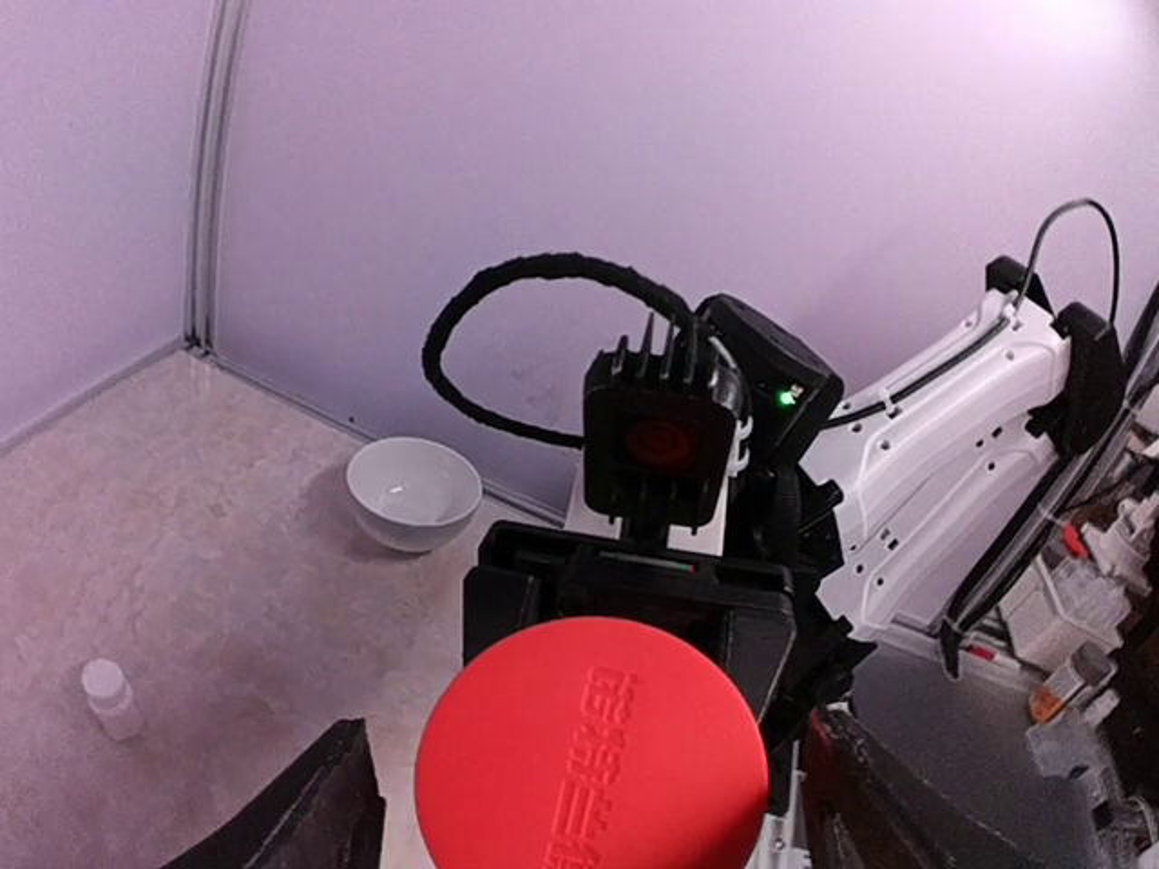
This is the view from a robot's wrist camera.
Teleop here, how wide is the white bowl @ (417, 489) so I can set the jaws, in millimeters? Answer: 114 mm
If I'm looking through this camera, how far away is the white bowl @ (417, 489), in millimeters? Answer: 581 mm
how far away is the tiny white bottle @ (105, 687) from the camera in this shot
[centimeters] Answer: 29.7 cm
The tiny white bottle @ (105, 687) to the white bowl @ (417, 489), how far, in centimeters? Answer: 33.4 cm
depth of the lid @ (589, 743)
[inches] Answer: 3.2 in
